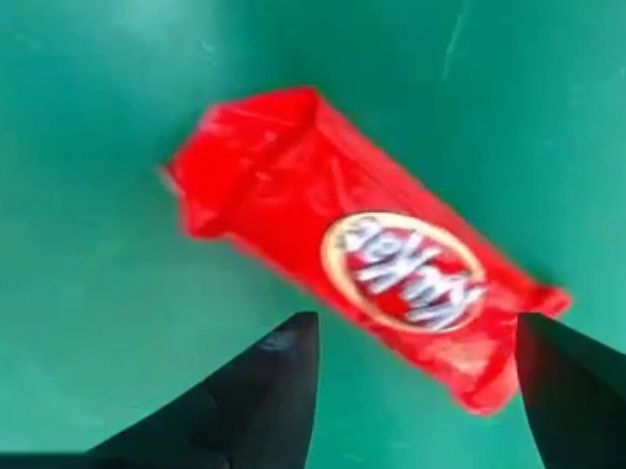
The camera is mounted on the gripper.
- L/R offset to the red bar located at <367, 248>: 13 mm to the left
